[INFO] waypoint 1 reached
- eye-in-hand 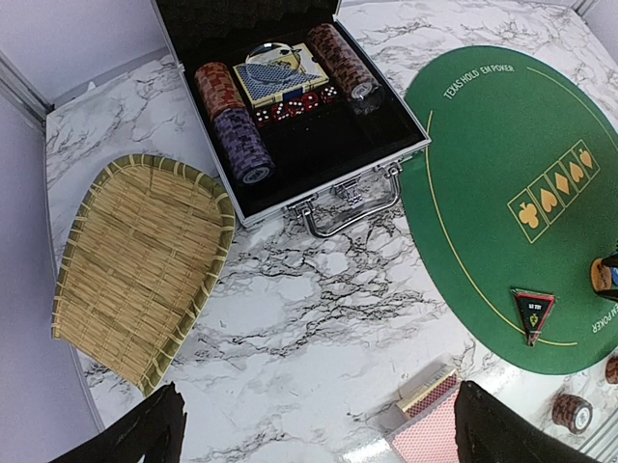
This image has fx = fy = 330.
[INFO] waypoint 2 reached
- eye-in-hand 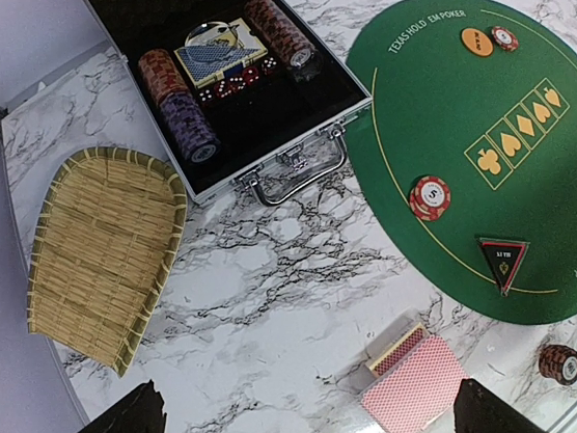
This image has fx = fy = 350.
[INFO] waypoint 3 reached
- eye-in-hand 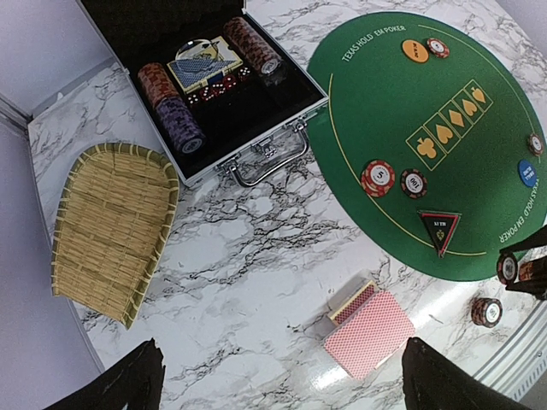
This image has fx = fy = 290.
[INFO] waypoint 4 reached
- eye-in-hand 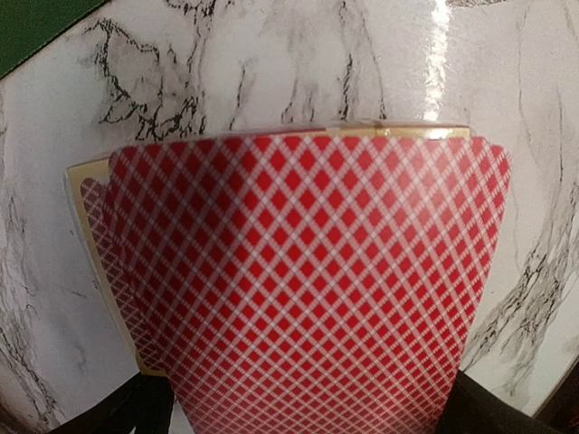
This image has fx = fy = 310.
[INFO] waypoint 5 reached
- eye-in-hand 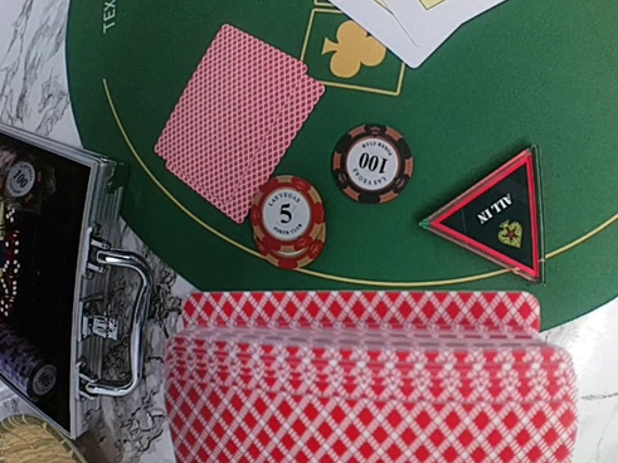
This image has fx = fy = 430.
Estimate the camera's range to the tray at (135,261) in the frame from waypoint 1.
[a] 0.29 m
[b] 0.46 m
[a] 0.29 m
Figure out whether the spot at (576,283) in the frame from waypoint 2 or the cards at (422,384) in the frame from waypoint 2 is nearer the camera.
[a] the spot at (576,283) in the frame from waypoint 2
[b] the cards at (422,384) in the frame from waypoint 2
[b] the cards at (422,384) in the frame from waypoint 2
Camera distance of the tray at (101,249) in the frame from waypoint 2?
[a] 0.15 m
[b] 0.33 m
[b] 0.33 m
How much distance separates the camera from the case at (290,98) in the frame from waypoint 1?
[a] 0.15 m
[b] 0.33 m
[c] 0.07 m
[b] 0.33 m
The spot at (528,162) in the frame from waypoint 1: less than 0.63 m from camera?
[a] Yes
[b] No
[a] Yes
